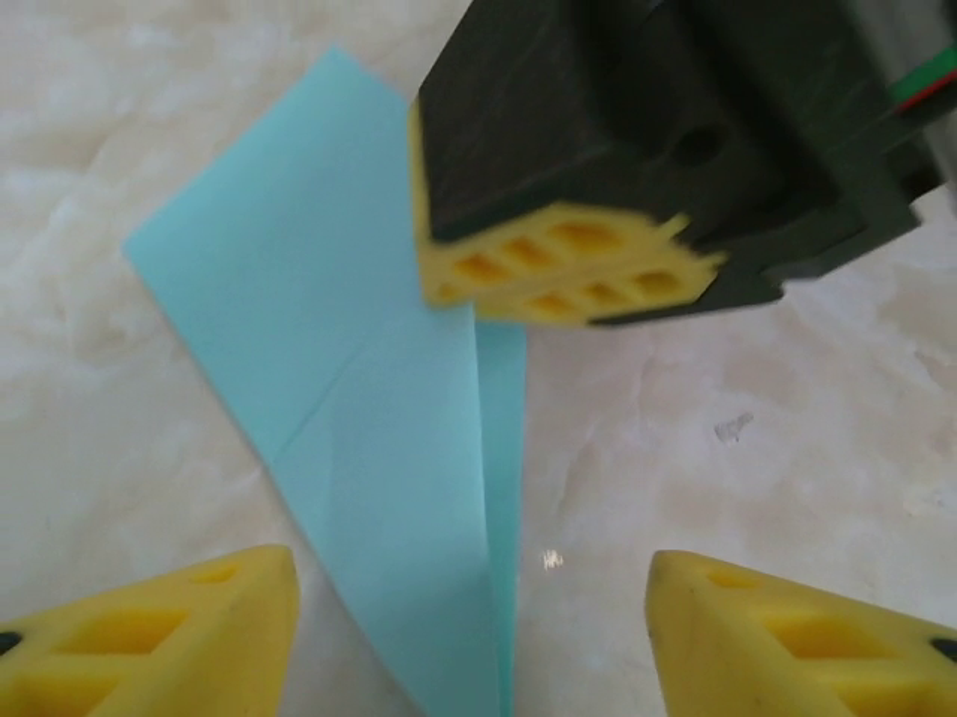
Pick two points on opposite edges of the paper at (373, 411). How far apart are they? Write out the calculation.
Actual span ≈ 8.1 cm
Opposite edges: (272, 475), (509, 327)
Apparent span = √((509 − 272)² + (475 − 327)²) = 279 px
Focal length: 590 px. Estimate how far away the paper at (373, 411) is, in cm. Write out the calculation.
Distance from the camera = focal length × actual span / apparent span = 590 × 8.1 / 279 = 17.1 cm
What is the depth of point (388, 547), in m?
0.14
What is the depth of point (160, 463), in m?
0.16
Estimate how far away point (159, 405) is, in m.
0.16
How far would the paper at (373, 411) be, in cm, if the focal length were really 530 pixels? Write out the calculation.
Distance from the camera = focal length × actual span / apparent span = 530 × 8.1 / 279 = 15.4 cm
